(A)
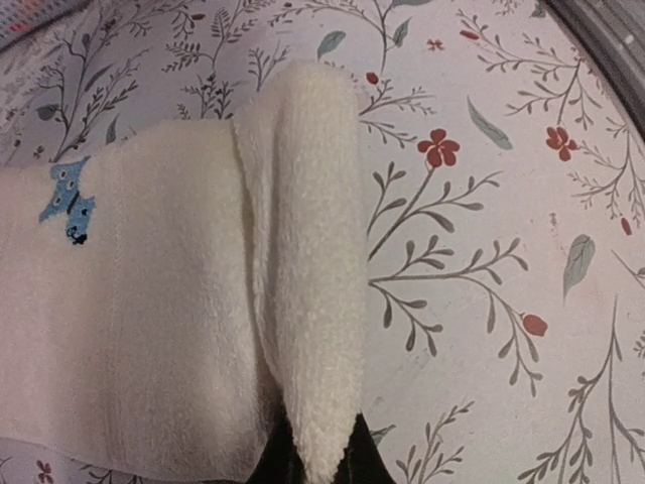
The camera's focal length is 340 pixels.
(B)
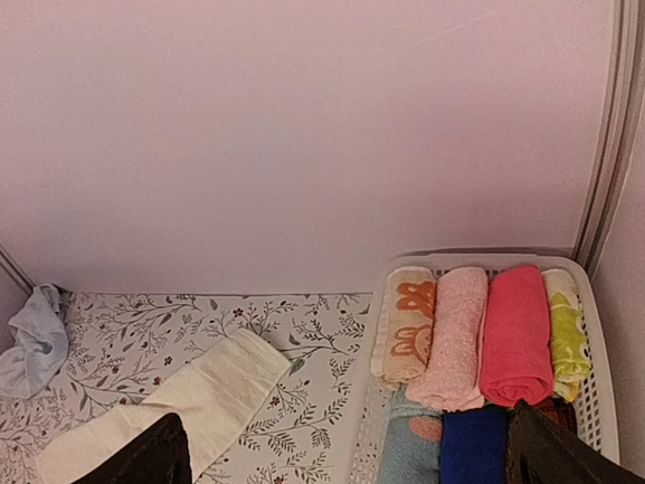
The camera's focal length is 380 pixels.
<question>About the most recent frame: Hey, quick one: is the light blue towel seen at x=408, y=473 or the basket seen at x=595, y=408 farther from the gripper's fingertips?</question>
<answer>basket</answer>
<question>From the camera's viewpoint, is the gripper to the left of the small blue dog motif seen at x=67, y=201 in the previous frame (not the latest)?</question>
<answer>No.</answer>
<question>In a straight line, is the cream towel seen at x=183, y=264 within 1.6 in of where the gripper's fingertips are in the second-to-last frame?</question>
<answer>No.</answer>
